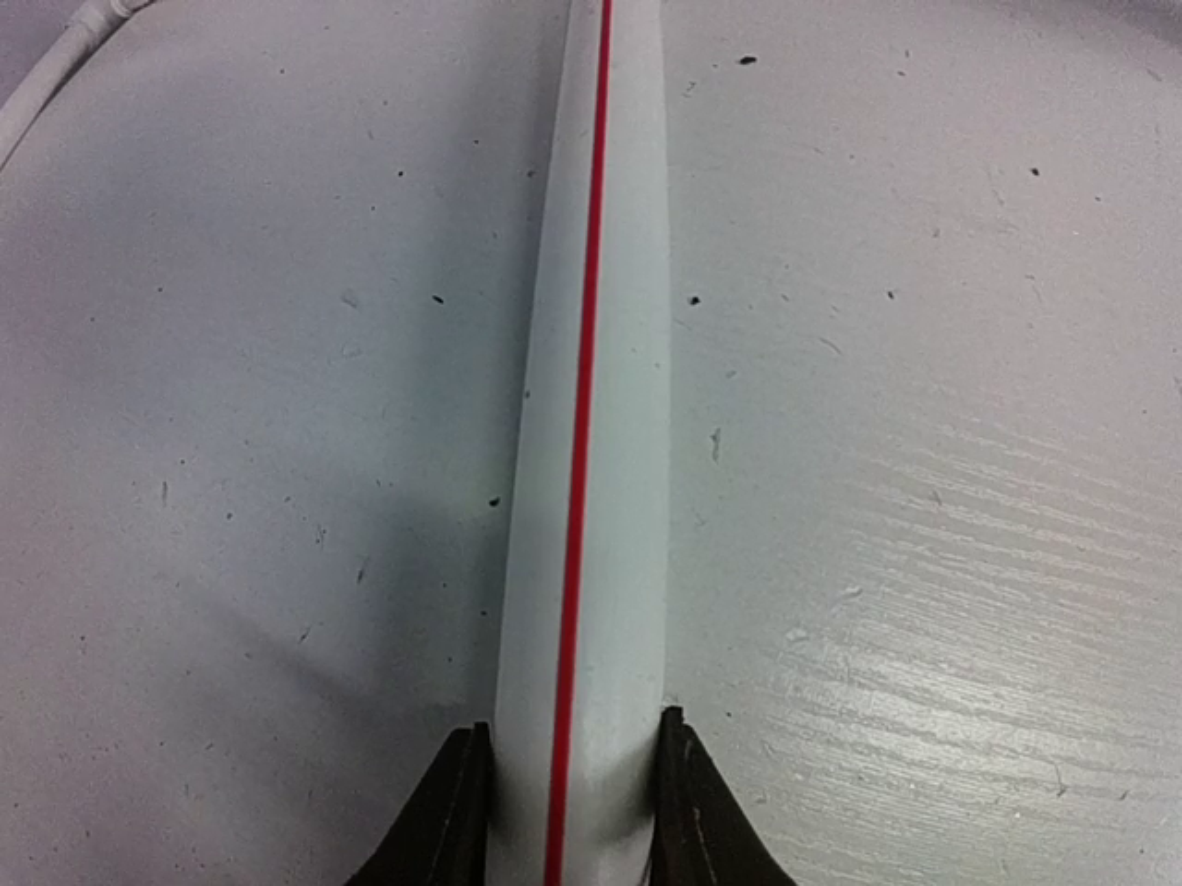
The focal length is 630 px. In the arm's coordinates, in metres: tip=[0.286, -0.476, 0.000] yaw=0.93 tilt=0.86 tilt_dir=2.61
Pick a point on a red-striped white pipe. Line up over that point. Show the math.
Red-striped white pipe: at (580, 682)
Going straight down, the gripper lands at: (577, 749)
Gap right in the image ≈ 0.001 m
Gap up in the image ≈ 0.011 m
Image right, in the arm's axes = (cos(yaw), sin(yaw)) = (cos(0.93), sin(0.93)) = (0.598, 0.802)
Image up, in the arm's axes = (-sin(yaw), cos(yaw)) = (-0.802, 0.598)
Move = gap right × image right + gap up × image up = 0.001 × (0.598, 0.802) + 0.011 × (-0.802, 0.598) = (-0.008, 0.007) m
Target = tip + move = (0.286, -0.476) + (-0.008, 0.007) = (0.278, -0.469) m
Length of the move = √((-0.008)² + 0.007²) = 0.011 m
Lined up before moving (within 0.02 m)? 0.011 < 0.02, so yes
